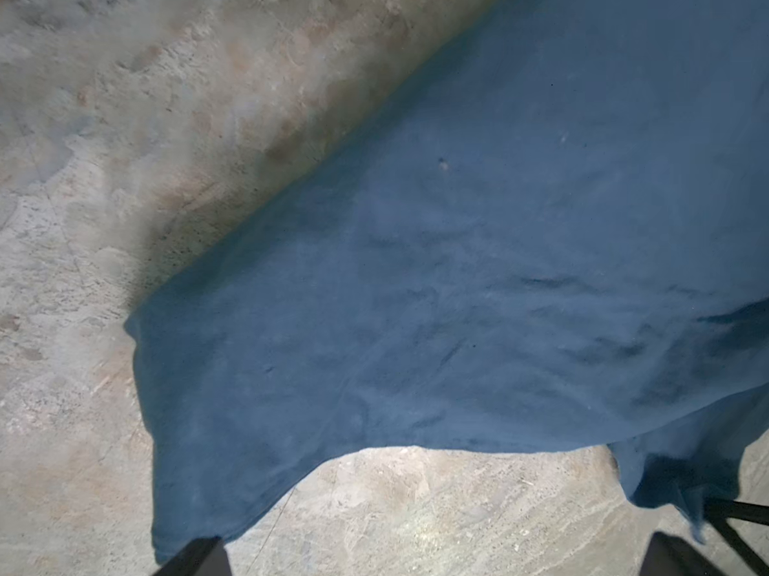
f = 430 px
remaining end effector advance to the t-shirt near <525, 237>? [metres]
0.149 m.
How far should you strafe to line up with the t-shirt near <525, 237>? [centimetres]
Estimate: 4.7 cm right.
